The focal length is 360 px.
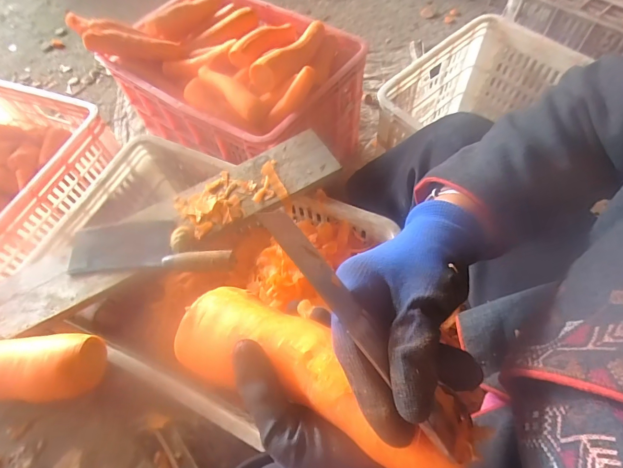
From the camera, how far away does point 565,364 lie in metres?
0.184

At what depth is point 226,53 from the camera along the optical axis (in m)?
0.688

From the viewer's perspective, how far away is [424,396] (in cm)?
18.6

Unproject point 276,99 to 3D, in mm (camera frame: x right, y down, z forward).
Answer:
(-65, -248, 672)

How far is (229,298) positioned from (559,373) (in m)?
0.221

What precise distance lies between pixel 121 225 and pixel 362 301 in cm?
47.3

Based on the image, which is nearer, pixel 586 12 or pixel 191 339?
pixel 191 339

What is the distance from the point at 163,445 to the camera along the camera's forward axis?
0.445 m

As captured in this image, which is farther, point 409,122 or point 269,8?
point 269,8

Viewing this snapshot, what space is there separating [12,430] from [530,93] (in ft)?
3.514

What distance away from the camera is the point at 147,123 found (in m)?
0.894

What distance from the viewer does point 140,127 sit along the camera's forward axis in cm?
104.3

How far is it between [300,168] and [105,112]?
2.877 feet

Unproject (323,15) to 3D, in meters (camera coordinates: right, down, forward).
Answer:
(0.044, -0.786, 1.312)

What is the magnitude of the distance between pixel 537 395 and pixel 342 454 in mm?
119

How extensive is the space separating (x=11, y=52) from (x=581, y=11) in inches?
68.25

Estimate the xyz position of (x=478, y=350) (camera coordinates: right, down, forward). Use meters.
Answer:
(0.148, 0.104, 0.324)

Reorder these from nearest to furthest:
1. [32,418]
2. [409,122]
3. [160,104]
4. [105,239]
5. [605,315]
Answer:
[605,315]
[32,418]
[105,239]
[409,122]
[160,104]

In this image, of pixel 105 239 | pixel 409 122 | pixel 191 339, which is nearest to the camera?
pixel 191 339

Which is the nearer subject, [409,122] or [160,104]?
[409,122]

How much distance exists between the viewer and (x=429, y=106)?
85.1cm

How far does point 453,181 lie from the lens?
0.890ft

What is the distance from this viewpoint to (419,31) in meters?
1.227
